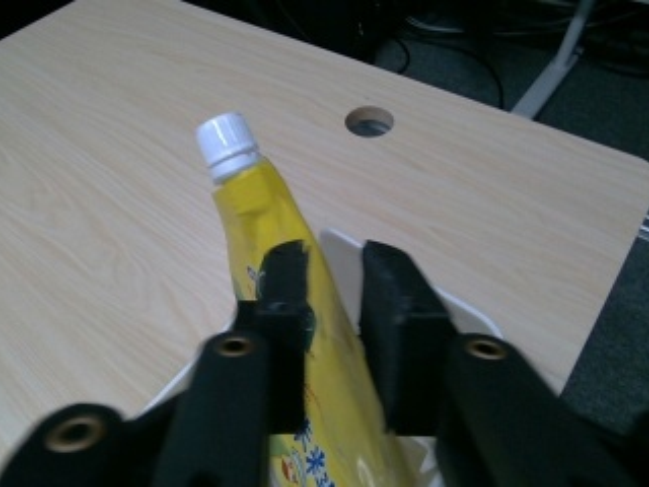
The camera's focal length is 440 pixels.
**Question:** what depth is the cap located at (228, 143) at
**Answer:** 5.9 inches

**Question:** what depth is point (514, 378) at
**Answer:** 2.5 inches

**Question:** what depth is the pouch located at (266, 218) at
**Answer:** 5.3 inches

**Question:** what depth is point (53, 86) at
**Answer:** 20.8 inches

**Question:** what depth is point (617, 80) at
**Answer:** 64.2 inches

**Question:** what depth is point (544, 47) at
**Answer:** 67.4 inches

